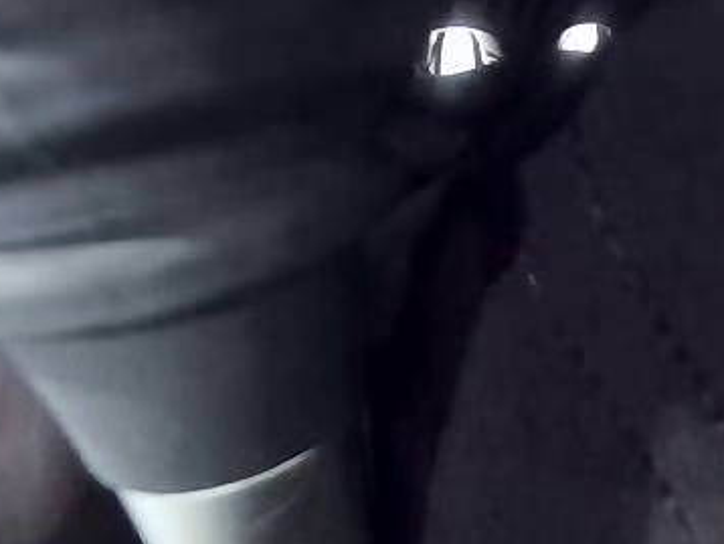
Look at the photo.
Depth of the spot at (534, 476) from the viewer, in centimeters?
Around 6.8 centimeters
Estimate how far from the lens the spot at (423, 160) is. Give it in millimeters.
Around 73 millimeters
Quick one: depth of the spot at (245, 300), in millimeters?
Around 62 millimeters
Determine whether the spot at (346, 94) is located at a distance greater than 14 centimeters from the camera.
Nope
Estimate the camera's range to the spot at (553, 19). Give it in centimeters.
Around 7.2 centimeters
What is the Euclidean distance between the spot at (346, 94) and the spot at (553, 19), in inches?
Around 1.1 inches
